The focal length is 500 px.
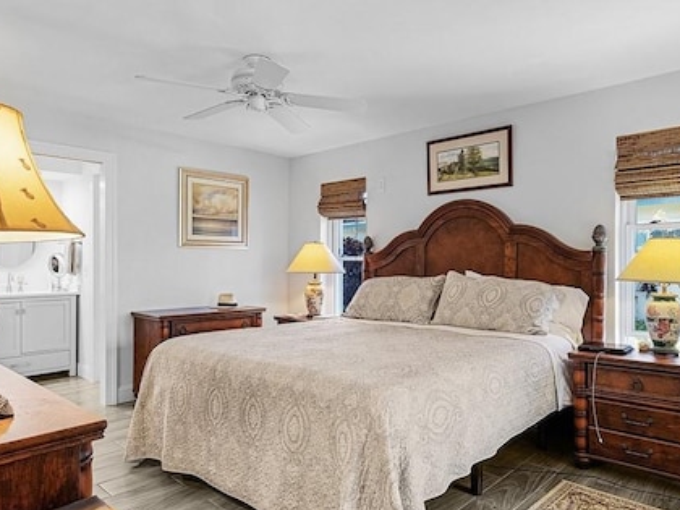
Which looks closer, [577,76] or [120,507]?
[120,507]

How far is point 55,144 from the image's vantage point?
4.25 m

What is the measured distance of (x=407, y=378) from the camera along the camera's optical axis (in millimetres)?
2016

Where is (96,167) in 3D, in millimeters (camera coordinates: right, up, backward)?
(-2082, 753, -4596)

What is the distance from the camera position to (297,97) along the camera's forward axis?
3018 mm

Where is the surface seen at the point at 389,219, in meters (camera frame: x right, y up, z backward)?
(0.50, 0.34, -4.82)

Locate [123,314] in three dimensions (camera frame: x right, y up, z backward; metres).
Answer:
(-1.89, -0.54, -4.65)

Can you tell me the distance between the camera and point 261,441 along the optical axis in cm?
226

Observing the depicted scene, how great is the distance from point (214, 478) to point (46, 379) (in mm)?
4039

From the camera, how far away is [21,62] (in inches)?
131

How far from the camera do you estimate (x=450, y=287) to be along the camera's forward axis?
3679 millimetres

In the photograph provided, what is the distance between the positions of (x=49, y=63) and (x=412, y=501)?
3307mm

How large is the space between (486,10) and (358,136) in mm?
2550

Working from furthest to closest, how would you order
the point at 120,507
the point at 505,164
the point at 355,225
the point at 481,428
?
the point at 355,225 > the point at 505,164 > the point at 120,507 > the point at 481,428

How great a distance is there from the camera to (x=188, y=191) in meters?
5.06

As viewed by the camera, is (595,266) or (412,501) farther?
(595,266)

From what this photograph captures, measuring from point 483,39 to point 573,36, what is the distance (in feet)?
1.61

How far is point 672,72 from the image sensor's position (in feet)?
9.97

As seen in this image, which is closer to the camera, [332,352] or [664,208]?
[332,352]

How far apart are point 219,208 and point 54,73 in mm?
2046

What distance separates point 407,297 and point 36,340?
404 cm

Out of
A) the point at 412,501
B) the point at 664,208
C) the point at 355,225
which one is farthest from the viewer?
the point at 355,225

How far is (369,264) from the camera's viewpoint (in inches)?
191
